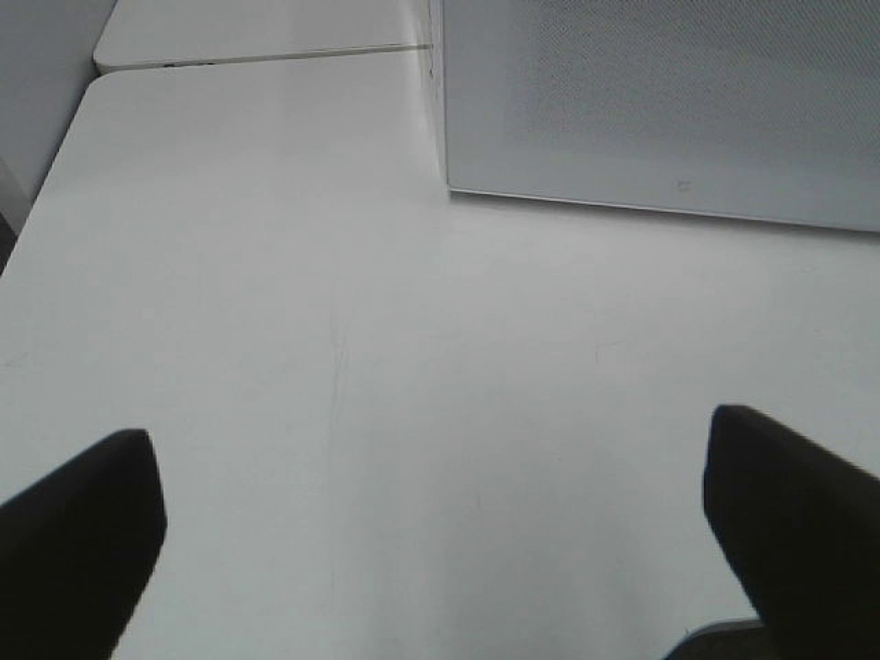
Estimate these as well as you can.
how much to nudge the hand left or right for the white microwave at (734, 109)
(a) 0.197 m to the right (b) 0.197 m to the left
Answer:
(a)
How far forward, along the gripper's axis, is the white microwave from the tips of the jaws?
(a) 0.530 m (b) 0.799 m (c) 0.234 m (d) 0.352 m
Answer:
(d)
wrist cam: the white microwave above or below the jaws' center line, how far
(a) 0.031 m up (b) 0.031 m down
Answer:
(a)
